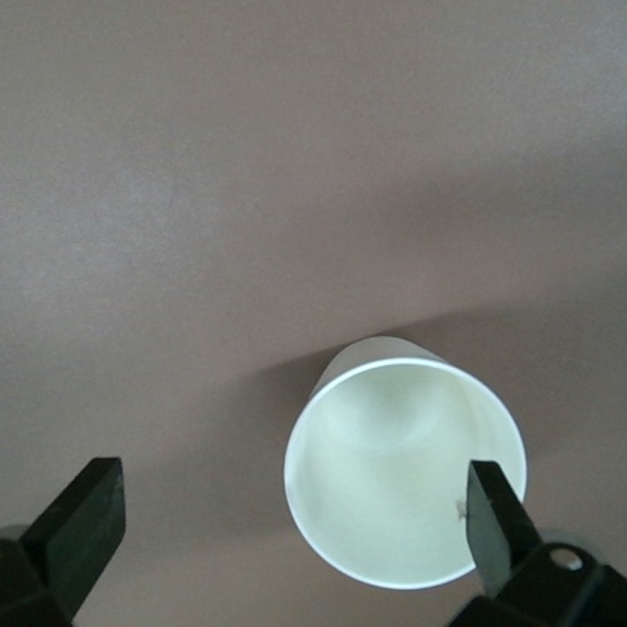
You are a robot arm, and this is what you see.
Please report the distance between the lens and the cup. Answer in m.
~0.266 metres
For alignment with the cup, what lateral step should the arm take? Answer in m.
0.038 metres to the right
